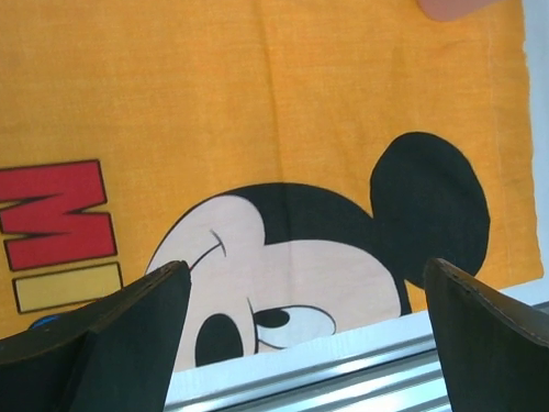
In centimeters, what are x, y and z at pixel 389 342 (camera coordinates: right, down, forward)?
(11.2, 13.2, 40.7)

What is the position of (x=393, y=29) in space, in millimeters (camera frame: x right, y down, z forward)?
(111, -164, 394)

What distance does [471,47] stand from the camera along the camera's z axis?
41.8cm

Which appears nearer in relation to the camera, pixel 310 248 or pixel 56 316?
pixel 56 316

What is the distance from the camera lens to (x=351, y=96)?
1.262 feet

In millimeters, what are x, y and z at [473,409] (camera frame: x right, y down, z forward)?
(49, 50, 101)

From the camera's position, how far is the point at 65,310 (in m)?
0.332

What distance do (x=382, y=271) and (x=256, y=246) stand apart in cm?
12.5

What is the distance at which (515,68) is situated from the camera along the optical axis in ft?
1.424

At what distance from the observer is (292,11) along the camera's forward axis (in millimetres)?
369

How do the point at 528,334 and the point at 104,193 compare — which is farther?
the point at 104,193

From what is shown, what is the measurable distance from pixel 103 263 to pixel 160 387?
9.40 inches

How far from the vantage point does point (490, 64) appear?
42.5 centimetres

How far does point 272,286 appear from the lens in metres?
0.373

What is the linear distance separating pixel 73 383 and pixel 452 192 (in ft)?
1.326

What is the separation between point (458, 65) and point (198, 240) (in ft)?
0.992

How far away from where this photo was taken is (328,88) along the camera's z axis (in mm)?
379

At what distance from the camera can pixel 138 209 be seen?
1.127 ft

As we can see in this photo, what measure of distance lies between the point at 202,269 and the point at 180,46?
179 mm

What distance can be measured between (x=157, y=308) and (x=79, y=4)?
11.66 inches

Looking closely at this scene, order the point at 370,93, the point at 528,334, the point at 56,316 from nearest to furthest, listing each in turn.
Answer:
the point at 528,334 < the point at 56,316 < the point at 370,93

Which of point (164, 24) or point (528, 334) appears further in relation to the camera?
point (164, 24)

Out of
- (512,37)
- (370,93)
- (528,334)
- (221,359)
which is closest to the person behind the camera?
(528,334)
